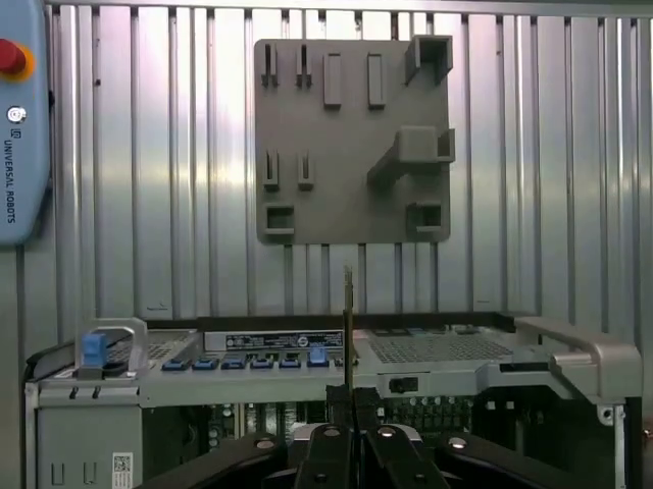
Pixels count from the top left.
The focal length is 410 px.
would the grey fixture plate be more than 40 cm across
Reply YES or NO.
Answer:
NO
Camera distance of the grey fixture plate? Use a full sentence.
Answer:
From the look of it, the grey fixture plate is 42.9 cm from the camera.
